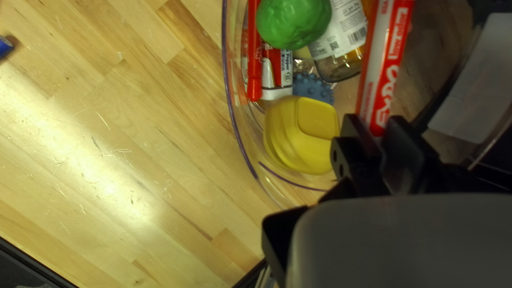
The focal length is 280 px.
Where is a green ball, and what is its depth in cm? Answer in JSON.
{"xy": [292, 20], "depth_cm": 25.1}
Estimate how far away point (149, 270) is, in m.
0.45
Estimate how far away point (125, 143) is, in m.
0.39
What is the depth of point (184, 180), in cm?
42.5
